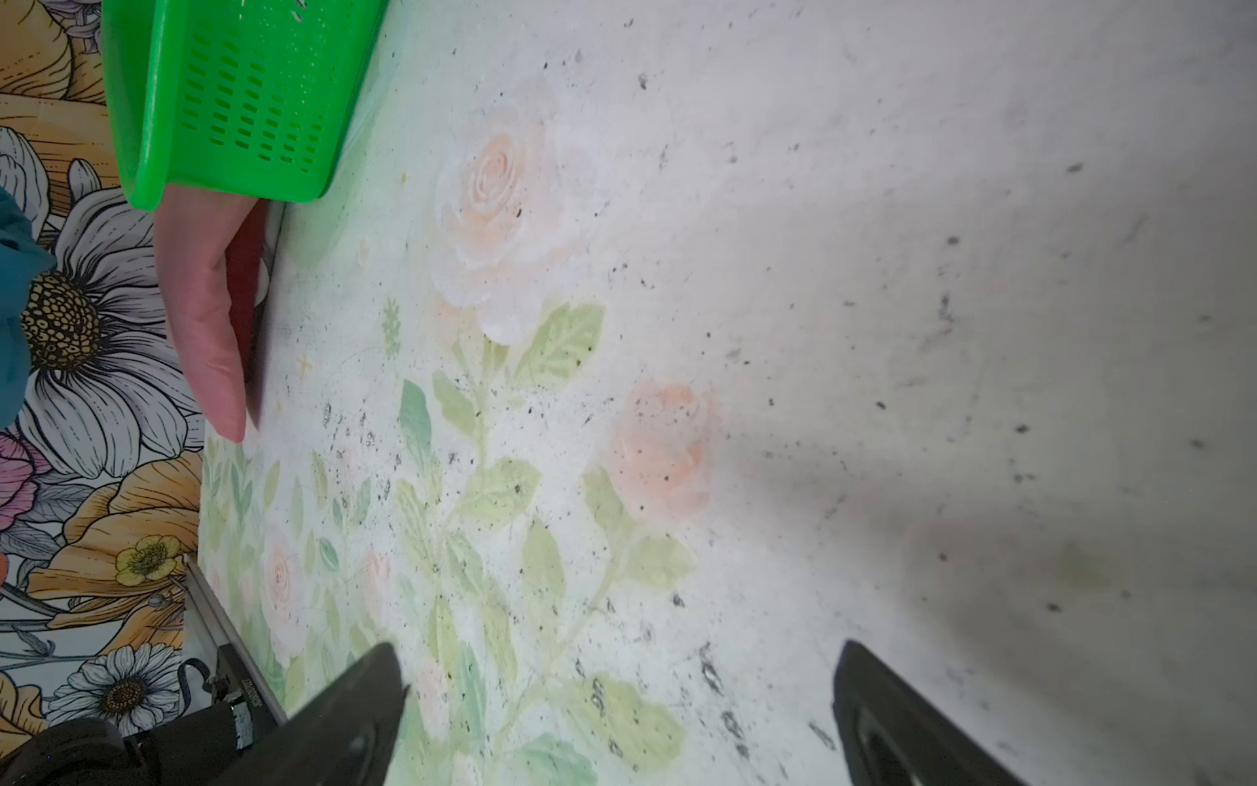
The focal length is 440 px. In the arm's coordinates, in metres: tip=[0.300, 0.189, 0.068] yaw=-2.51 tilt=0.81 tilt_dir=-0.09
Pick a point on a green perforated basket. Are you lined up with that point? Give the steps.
Green perforated basket: at (233, 80)
Where the gripper would land if lowered straight down: (723, 590)
Gap right in the picture ≈ -0.259 m
Gap up in the picture ≈ 0.233 m
Picture right, in the arm's axes = (cos(yaw), sin(yaw)) = (cos(-2.51), sin(-2.51)) = (-0.807, -0.590)
Picture up, in the arm's axes = (-sin(yaw), cos(yaw)) = (0.590, -0.807)
Move = gap right × picture right + gap up × picture up = -0.259 × (-0.807, -0.590) + 0.233 × (0.590, -0.807) = (0.346, -0.035) m
Goal = tip + move = (0.300, 0.189) + (0.346, -0.035) = (0.646, 0.154) m
Length of the move = √(0.346² + (-0.035)²) = 0.348 m
Lined up (within 0.02 m)? 0.348 ≥ 0.02, so no
